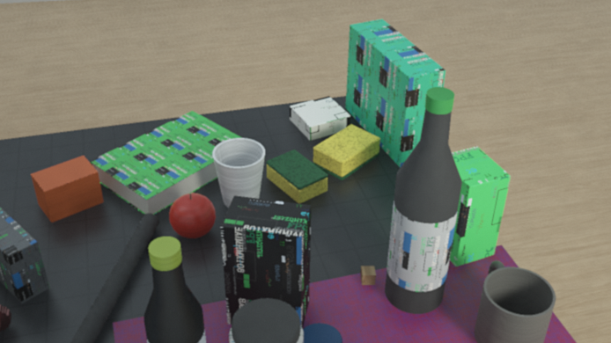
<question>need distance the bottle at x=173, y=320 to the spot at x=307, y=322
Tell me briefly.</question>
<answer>approx 24.9 cm</answer>
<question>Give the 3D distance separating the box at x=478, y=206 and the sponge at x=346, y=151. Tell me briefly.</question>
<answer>~27.9 cm</answer>
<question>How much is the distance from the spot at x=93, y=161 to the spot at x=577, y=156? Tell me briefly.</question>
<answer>About 172.9 cm.</answer>
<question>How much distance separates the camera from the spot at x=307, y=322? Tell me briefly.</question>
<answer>Depth: 93.4 cm.</answer>
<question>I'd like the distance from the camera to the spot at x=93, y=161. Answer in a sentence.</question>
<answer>It's 115.6 cm away.</answer>
